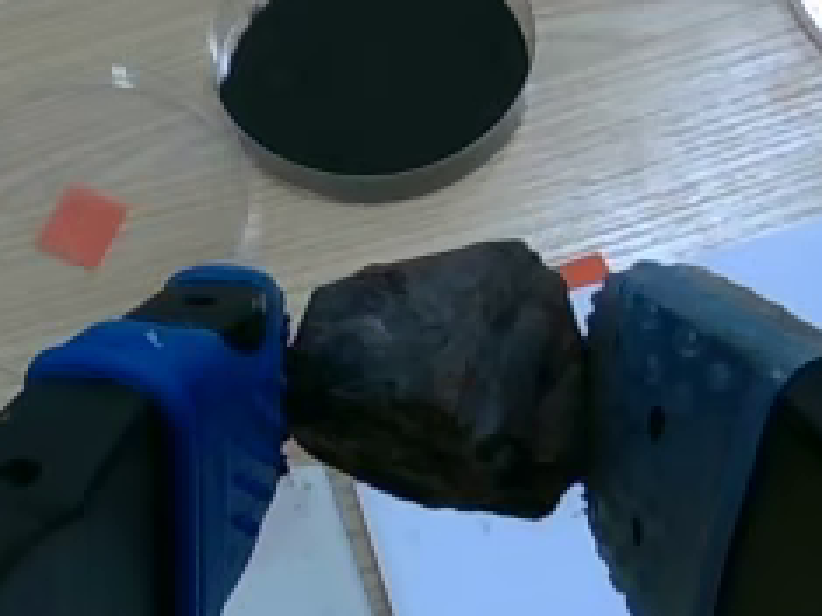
Can you tell whether the dark mineral near <435, 372> is broader than 0.02 metres?
Yes
